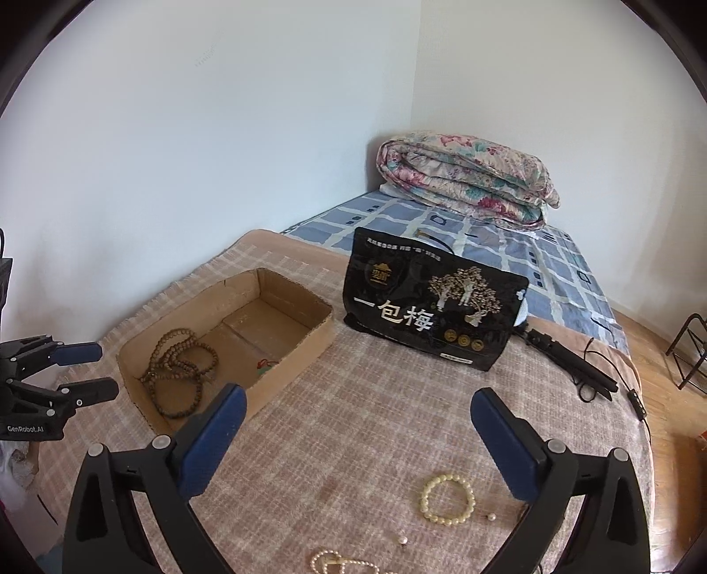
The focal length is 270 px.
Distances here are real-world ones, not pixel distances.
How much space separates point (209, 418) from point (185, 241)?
1.664 feet

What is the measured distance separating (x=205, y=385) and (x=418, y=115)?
5.094 ft

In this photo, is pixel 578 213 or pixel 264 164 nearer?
pixel 264 164

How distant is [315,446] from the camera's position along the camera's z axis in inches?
10.14

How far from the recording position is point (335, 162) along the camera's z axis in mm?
820

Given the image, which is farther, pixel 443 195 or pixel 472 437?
pixel 443 195

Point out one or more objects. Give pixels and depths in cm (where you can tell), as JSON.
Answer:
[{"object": "brown wooden bead necklace", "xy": [181, 358]}, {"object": "pearl strand", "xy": [336, 559]}, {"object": "black snack bag", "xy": [433, 309], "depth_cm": 34.7}, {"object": "open cardboard box", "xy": [309, 340], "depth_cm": 30.2}, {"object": "folded floral quilt", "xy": [464, 176], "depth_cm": 89.7}, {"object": "cream bead bracelet", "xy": [446, 499]}]

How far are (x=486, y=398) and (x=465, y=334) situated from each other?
255 mm

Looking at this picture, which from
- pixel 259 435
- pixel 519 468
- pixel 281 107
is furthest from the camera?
pixel 281 107

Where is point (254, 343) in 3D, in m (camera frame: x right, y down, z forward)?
(-0.140, 0.051, 0.355)

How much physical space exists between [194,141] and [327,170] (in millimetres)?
496

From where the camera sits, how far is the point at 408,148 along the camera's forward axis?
2.954 feet

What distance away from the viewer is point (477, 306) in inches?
12.66

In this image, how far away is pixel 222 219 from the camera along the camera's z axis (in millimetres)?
525

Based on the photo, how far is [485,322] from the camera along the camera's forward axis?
0.320m

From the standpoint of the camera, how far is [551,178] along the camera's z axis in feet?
3.410

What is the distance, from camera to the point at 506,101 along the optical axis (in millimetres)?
934

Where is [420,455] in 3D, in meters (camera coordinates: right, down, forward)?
(0.068, 0.160, 0.255)
